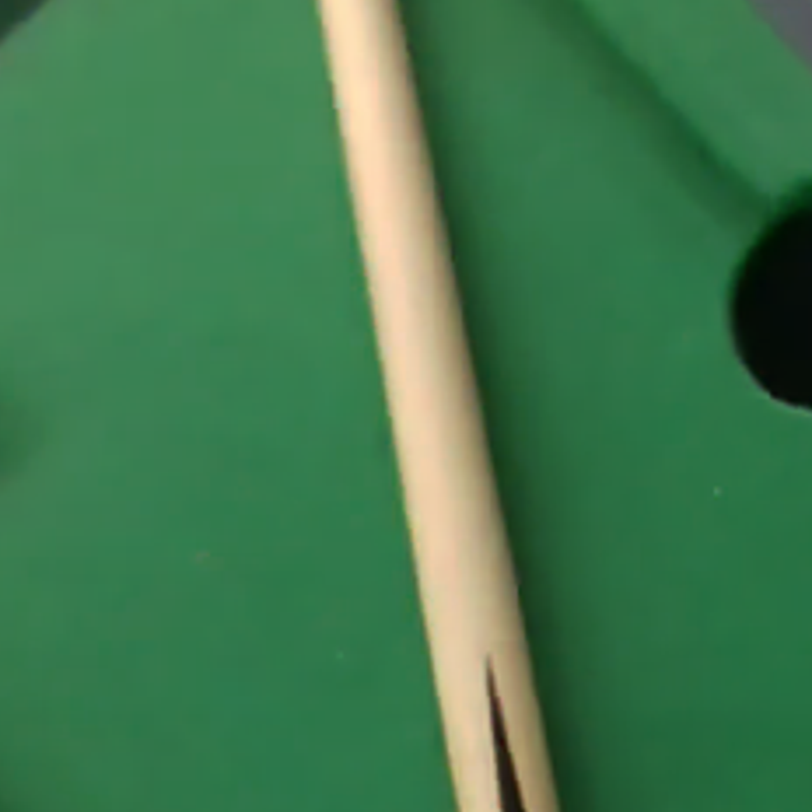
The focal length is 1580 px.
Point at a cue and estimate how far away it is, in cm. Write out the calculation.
Pixel: (463, 565)
Edge pixels: (411, 531), (501, 514)
Size in pixels = √((501 − 411)² + (531 − 514)²) = 92 px
Actual size ≈ 1.5 cm
Distance from the camera = focal length × actual size ÷ size in pixels = 1580 × 1.5 ÷ 92 = 25.8 cm
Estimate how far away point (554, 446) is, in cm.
27.3
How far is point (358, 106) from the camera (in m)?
0.267
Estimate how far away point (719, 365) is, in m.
0.270
